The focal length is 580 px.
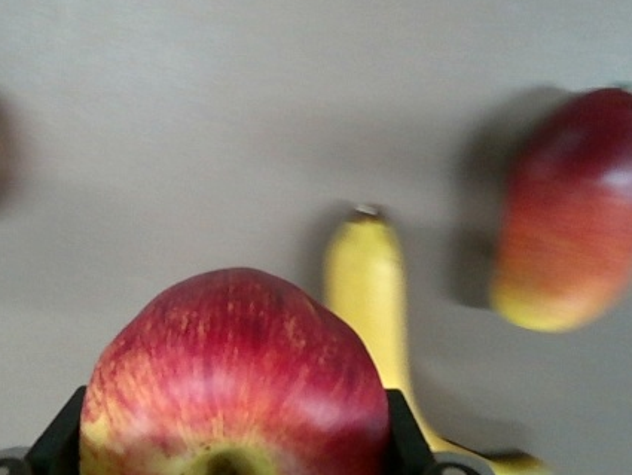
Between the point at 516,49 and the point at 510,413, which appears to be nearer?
the point at 516,49

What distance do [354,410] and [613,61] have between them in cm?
26.1

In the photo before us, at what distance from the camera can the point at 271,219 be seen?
0.32 metres

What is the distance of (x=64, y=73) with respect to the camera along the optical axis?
0.29 metres

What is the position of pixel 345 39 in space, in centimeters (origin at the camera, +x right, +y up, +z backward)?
(1.5, 10.1, -29.2)

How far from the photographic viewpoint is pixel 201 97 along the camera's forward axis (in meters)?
0.30

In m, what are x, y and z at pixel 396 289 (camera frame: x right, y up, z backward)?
(0.040, -0.026, -0.295)

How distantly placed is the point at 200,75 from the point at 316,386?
0.711 ft

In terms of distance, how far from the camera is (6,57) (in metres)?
0.29

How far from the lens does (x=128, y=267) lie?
0.32 meters

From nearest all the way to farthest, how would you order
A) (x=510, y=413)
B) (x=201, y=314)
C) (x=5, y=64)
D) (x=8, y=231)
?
(x=201, y=314)
(x=5, y=64)
(x=8, y=231)
(x=510, y=413)

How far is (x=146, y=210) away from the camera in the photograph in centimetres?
31.0

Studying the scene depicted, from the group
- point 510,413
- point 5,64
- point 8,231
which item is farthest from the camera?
point 510,413

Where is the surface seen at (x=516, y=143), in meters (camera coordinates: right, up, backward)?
(0.105, 0.050, -0.309)

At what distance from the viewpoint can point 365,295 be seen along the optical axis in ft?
0.95

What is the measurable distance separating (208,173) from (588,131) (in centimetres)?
18.4

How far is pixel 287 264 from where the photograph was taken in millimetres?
321

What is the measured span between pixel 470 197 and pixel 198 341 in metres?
0.23

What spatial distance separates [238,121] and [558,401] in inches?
9.62

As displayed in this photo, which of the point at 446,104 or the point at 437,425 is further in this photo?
the point at 437,425

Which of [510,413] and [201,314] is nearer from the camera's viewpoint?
[201,314]

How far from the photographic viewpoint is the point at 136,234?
1.028 feet

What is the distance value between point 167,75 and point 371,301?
0.16 metres
